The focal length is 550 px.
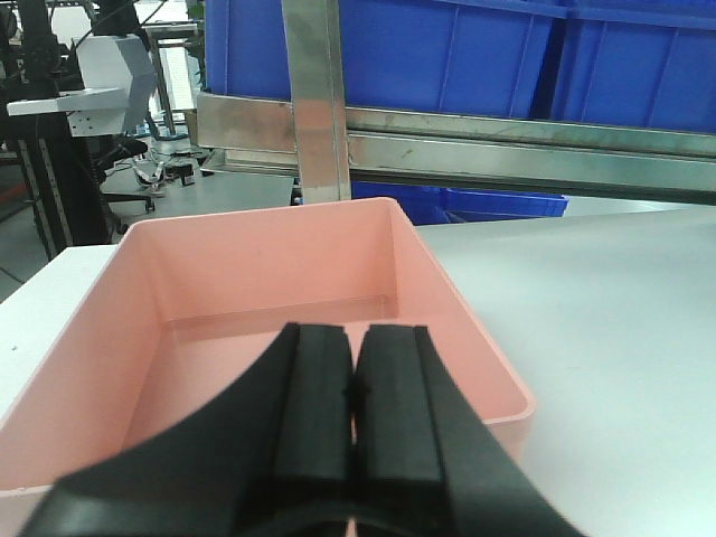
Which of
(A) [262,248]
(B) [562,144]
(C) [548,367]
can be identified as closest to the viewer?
(C) [548,367]

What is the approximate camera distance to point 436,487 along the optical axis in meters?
0.067

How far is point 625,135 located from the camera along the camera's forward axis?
735mm

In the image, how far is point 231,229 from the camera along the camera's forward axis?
48.3 centimetres

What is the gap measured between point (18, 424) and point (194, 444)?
0.242m

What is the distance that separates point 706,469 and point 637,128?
0.532m

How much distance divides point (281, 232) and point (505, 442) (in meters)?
0.292

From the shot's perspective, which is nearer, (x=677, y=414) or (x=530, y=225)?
(x=677, y=414)

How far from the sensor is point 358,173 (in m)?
0.712

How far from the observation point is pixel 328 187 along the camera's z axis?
687 mm

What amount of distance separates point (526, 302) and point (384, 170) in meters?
0.274

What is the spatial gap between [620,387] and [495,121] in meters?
0.406

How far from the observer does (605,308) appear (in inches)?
19.50

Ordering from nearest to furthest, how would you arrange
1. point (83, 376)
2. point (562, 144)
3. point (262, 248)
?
1. point (83, 376)
2. point (262, 248)
3. point (562, 144)

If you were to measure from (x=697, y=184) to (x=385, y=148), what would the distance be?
416 millimetres

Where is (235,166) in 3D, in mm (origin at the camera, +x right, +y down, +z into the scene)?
(-145, -102, 733)

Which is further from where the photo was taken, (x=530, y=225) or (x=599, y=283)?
(x=530, y=225)

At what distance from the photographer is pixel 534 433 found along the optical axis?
0.362m

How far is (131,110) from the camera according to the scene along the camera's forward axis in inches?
47.78

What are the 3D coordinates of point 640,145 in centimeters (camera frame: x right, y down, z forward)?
(38.9, -12.8, 73.6)

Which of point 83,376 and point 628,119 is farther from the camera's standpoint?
point 628,119

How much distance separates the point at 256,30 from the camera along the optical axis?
68.0 centimetres

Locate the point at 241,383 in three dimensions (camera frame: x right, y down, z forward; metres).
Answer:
(-0.016, 0.022, 0.088)
